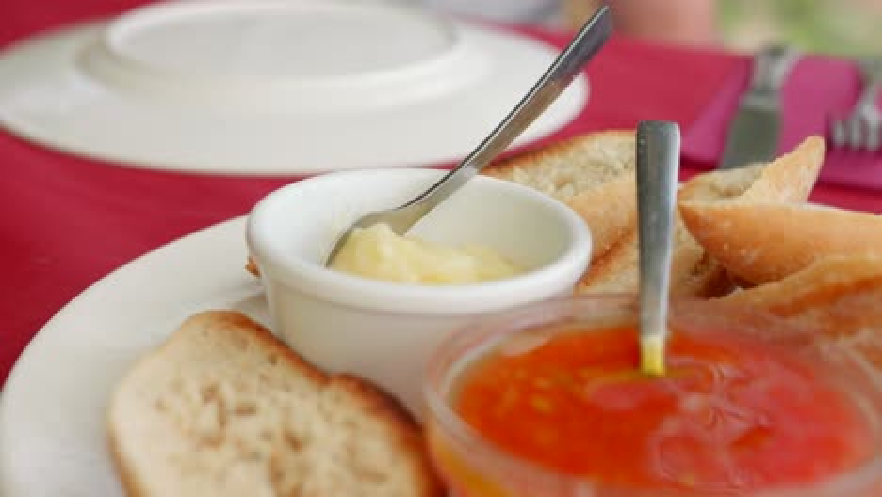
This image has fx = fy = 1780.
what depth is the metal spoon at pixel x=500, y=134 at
approximately 0.475 meters
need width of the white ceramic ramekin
approximately 0.080 meters
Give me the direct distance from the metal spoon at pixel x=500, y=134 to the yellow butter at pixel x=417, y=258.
approximately 0.055 meters
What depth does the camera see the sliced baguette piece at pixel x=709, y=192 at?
approximately 0.514 meters
